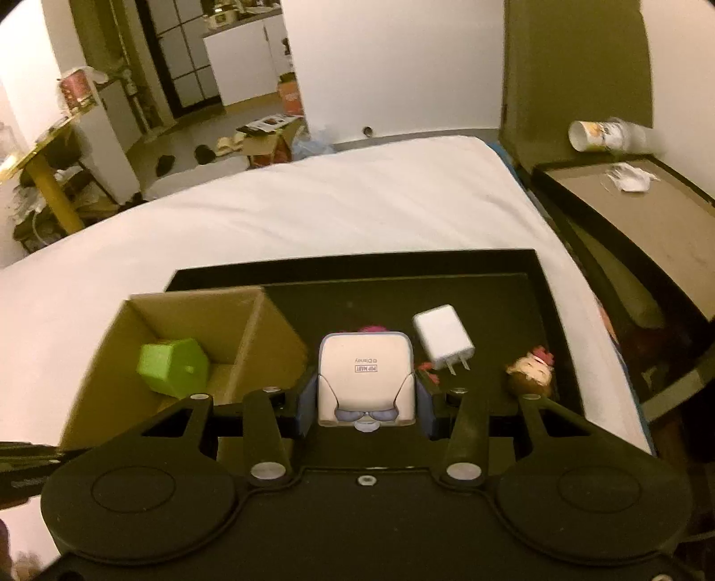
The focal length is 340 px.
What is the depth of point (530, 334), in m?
0.283
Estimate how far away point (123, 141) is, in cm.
205.7
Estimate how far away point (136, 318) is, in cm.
25.5
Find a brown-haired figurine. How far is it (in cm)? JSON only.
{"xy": [530, 374], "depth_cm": 23.0}
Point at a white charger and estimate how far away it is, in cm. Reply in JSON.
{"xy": [445, 339], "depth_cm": 27.3}
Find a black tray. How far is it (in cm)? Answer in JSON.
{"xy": [500, 295], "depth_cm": 31.5}
